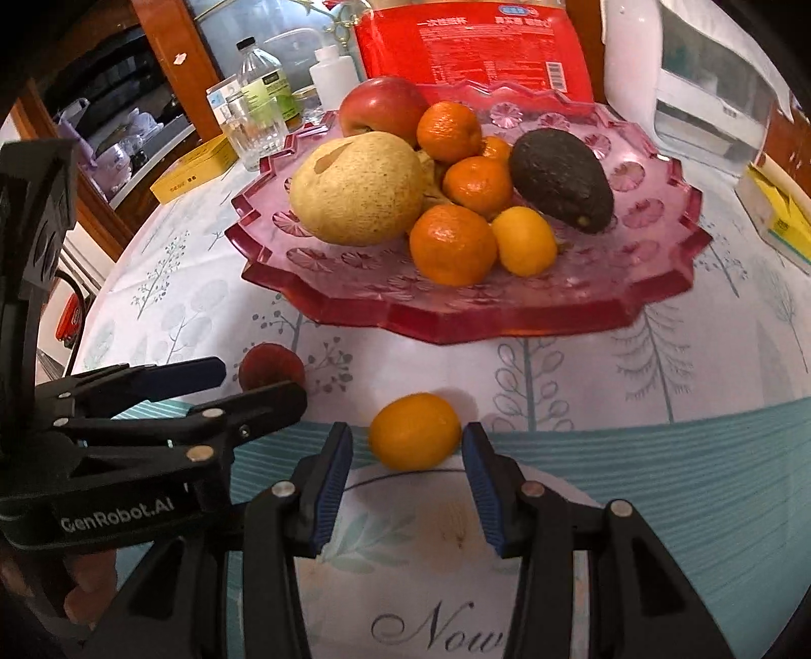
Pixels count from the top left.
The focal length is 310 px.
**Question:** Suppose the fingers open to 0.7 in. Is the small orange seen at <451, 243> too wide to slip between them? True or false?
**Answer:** true

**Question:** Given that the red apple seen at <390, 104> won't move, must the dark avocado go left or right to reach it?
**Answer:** left

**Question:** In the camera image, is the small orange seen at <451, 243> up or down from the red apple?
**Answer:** down

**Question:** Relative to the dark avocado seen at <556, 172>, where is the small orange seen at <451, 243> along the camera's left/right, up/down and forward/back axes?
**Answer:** 2.4 in to the left; 2.0 in down; 0.3 in back

